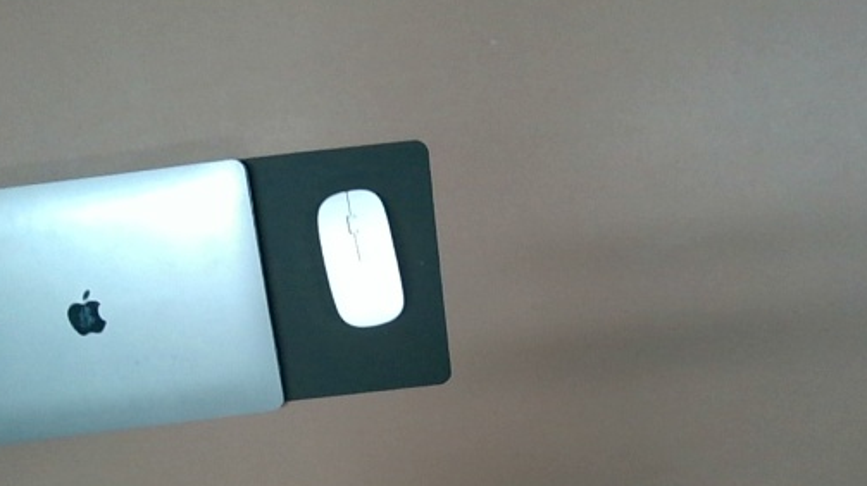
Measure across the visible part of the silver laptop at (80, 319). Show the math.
Physical size: about 21.1 cm
Opposite edges: (64, 182), (95, 432)
Apparent size = sqrt((95 - 64)^2 + (432 - 182)^2) = 252 px
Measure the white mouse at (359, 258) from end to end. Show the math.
Physical size: about 11.2 cm
Opposite edges: (346, 192), (374, 325)
Apparent size = sqrt((374 - 346)^2 + (325 - 192)^2) = 136 px
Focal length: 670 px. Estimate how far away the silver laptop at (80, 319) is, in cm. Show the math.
Distance from the camera = focal length * physical size / apparent size = 670 * 21.1 / 252 = 56.1 cm
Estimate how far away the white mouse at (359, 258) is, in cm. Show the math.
Distance from the camera = focal length * physical size / apparent size = 670 * 11.2 / 136 = 55.2 cm
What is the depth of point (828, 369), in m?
0.600
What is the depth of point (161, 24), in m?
0.527
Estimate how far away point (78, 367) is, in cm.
56.1
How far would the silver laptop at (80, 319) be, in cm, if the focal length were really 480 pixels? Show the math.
Distance from the camera = focal length * physical size / apparent size = 480 * 21.1 / 252 = 40.2 cm
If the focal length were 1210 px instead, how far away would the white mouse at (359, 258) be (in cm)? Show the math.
Distance from the camera = focal length * physical size / apparent size = 1210 * 11.2 / 136 = 99.6 cm
